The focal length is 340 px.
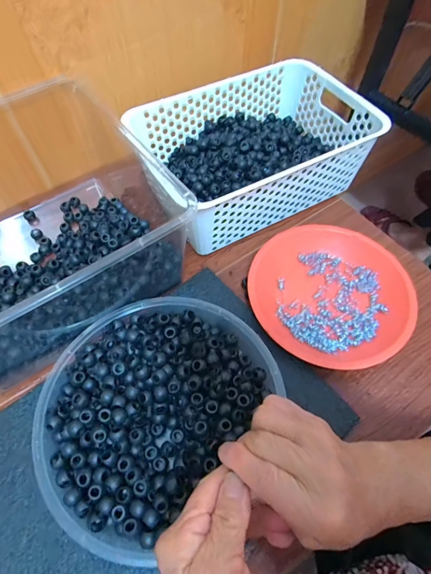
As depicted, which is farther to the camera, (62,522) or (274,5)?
(274,5)

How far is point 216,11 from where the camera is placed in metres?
0.50

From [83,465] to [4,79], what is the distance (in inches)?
17.48

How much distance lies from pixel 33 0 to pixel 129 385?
431mm

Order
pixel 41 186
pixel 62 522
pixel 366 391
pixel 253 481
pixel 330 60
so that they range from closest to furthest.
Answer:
pixel 253 481, pixel 62 522, pixel 366 391, pixel 41 186, pixel 330 60

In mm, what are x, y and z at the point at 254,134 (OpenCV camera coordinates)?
(59, -229, 507)

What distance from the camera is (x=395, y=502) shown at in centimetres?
23.3

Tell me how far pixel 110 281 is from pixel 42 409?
0.15 meters

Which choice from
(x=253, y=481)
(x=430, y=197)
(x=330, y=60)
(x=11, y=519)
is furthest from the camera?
(x=430, y=197)

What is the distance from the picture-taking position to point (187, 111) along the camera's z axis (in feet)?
1.60

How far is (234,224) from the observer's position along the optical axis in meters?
0.44

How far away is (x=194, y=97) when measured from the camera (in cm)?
48.1

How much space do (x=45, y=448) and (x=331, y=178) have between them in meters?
0.46

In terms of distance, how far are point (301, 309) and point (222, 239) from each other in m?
0.14

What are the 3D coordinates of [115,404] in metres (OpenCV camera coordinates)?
(-0.096, 0.112, 0.322)

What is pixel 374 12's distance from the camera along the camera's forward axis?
2.096ft

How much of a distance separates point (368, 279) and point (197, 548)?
360 millimetres

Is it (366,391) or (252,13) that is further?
(252,13)

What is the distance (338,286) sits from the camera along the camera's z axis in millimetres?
433

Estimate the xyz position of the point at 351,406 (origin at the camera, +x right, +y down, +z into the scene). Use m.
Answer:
(0.148, 0.130, 0.364)

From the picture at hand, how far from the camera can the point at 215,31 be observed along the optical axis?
517mm

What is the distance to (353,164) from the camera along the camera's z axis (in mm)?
470

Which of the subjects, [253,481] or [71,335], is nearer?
[253,481]
